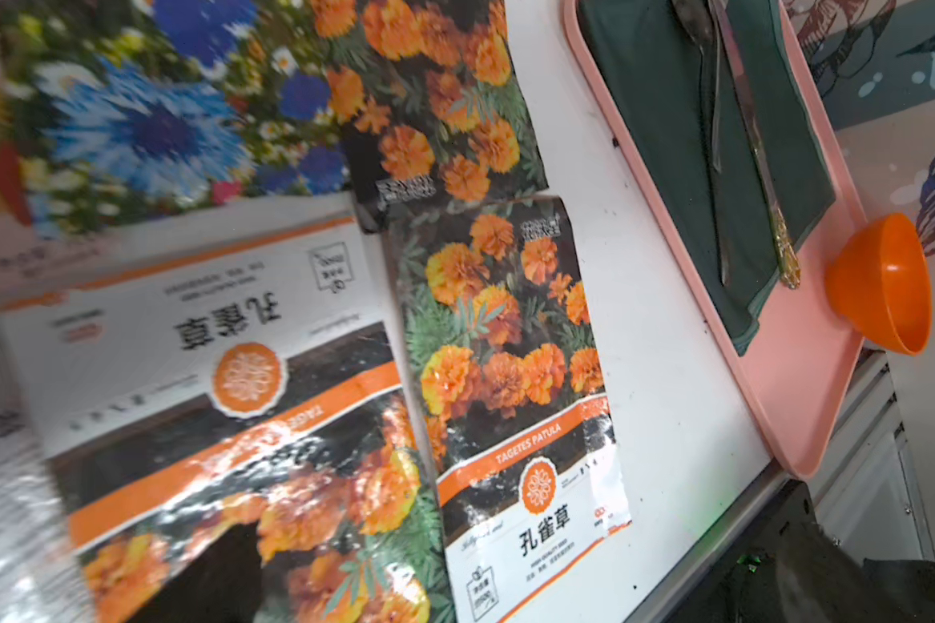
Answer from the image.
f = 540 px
Question: Can you tell me the distance from the gripper's fingers to the dark green cloth located at [651, 62]? Answer in a sentence.
Answer: The Euclidean distance from the gripper fingertips to the dark green cloth located at [651, 62] is 12.7 inches.

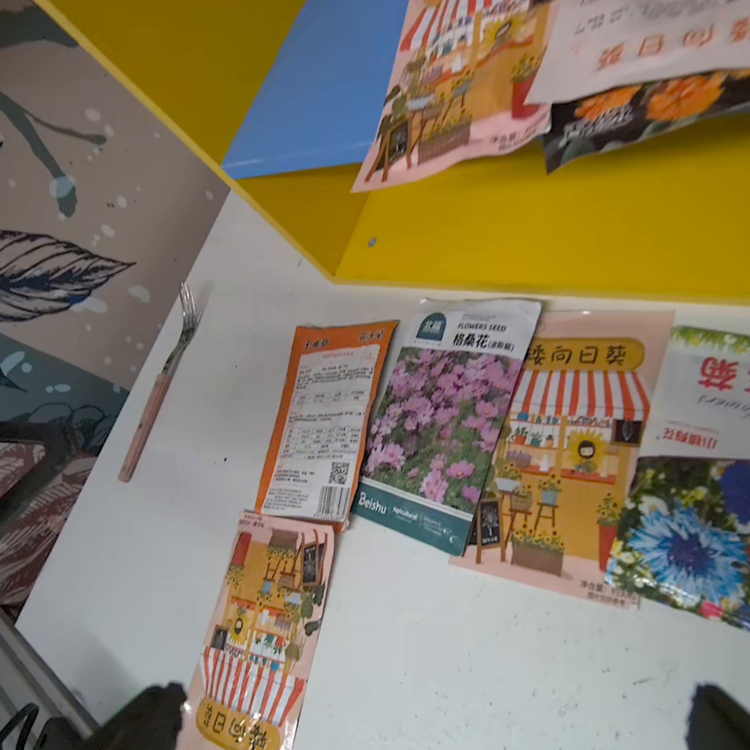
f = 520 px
Question: Can you tell me the distance from the gripper's fingers to the blue board located at [308, 127]? Answer in a sentence.
Answer: The Euclidean distance from the gripper fingertips to the blue board located at [308, 127] is 13.5 inches.

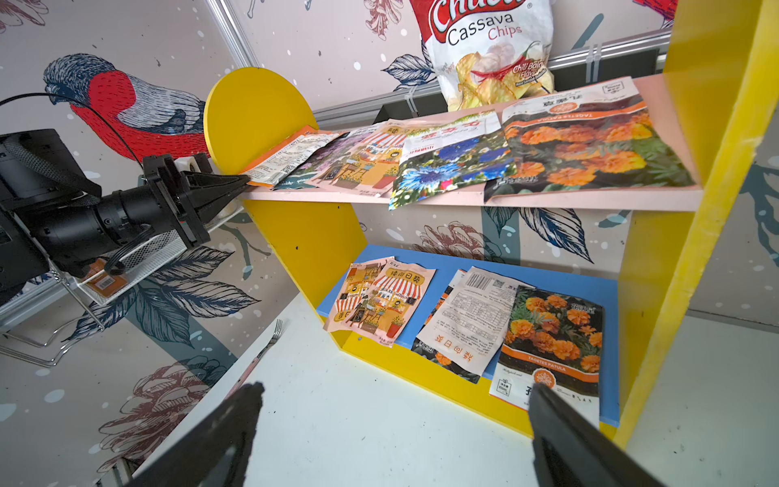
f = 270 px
Question: Can you tell me the distance from the gripper's fingers to the bag located at [488, 39]? Answer in a sentence.
Answer: The Euclidean distance from the gripper fingertips to the bag located at [488, 39] is 16.0 inches.

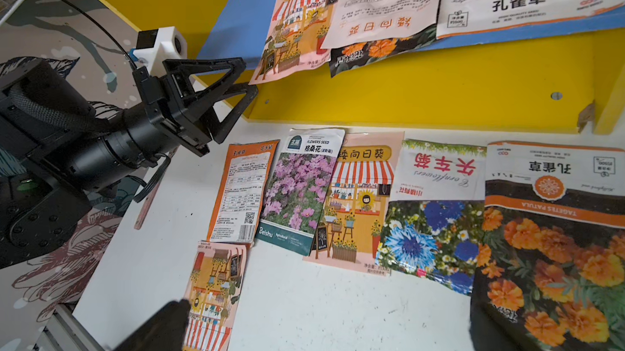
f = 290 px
Question: Can you tell me the distance from the gripper's fingers to the blue board located at [241, 27]? Answer in a sentence.
Answer: The Euclidean distance from the gripper fingertips to the blue board located at [241, 27] is 16.4 inches.

